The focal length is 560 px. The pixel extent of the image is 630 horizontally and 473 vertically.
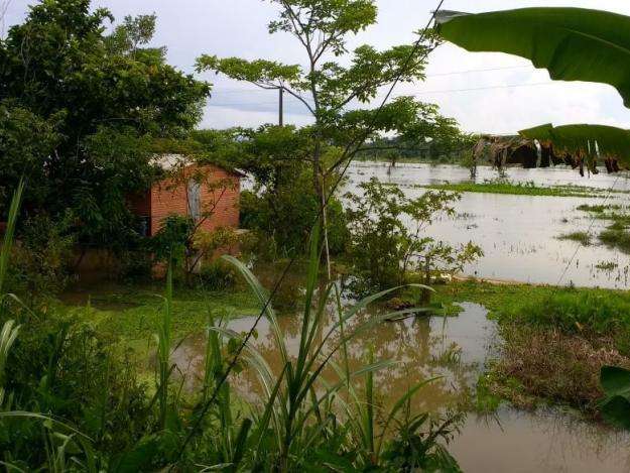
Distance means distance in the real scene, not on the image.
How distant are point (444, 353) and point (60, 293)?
5.33m

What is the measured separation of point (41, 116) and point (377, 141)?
4.70m

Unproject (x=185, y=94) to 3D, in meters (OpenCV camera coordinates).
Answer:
(-1.93, -2.14, 8.54)

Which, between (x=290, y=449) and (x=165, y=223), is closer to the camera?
(x=290, y=449)

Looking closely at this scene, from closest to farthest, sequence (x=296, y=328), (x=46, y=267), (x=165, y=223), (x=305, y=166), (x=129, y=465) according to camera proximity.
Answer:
(x=129, y=465) → (x=46, y=267) → (x=296, y=328) → (x=165, y=223) → (x=305, y=166)

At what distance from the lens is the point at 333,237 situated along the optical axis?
9.43 m

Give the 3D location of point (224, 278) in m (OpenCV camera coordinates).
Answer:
(-1.41, 0.66, 8.85)

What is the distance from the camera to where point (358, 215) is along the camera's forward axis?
8666 mm

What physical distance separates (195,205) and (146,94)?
3.57m

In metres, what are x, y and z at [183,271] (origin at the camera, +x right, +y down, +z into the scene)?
(-2.05, 0.55, 8.91)

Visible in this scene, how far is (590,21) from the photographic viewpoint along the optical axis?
172cm

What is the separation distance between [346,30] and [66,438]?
924 cm

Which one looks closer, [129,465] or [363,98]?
[129,465]

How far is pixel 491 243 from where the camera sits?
13517mm

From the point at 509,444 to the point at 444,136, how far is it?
5805mm

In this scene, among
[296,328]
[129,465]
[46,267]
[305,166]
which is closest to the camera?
[129,465]

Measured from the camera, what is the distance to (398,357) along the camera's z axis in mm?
6133

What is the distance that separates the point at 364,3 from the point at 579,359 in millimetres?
7040

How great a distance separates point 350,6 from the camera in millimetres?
9529

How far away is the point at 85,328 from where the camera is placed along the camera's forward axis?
9.03 ft

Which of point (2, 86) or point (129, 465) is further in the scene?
point (2, 86)

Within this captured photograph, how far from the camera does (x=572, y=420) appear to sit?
4.32 m

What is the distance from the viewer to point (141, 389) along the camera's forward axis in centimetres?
234
